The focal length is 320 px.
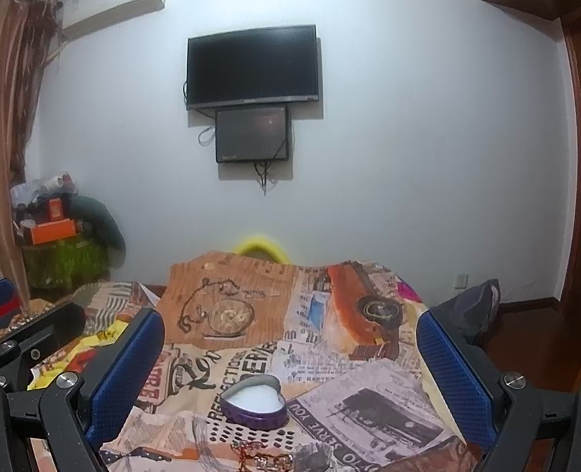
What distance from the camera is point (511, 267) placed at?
66.04 inches

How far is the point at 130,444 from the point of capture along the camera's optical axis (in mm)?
335

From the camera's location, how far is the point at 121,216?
6.002 feet

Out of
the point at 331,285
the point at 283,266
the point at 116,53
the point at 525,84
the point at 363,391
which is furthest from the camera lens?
the point at 116,53

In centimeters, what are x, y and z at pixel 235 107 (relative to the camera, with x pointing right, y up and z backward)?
(-29.2, 67.7, -157.6)

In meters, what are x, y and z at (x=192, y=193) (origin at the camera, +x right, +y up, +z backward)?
(-0.559, 0.239, -1.760)

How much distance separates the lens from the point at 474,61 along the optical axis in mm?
1420

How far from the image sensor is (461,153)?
1.56m

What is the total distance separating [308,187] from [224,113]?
596mm

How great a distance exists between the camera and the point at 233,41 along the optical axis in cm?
148.0

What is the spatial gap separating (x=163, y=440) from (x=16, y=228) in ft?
6.11

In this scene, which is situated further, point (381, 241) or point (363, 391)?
point (381, 241)

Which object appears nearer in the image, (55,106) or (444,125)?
(444,125)

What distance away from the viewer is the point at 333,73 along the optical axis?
153.8 centimetres

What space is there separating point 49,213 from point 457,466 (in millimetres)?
1934

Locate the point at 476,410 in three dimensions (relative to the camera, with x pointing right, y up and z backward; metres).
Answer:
(0.054, -0.051, -0.070)

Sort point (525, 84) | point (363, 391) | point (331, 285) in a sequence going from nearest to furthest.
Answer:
point (363, 391) < point (331, 285) < point (525, 84)

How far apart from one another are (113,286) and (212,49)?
51.99 inches

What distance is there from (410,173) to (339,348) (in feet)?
3.91

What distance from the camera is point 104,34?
5.196ft

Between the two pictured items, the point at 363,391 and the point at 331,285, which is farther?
the point at 331,285

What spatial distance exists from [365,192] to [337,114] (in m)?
0.45

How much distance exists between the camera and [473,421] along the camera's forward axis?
71 mm
